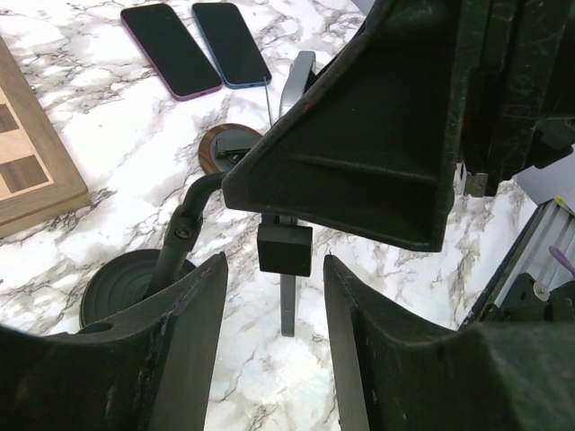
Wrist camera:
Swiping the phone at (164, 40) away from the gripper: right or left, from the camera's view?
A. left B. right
A

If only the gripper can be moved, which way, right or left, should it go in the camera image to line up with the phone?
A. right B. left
B

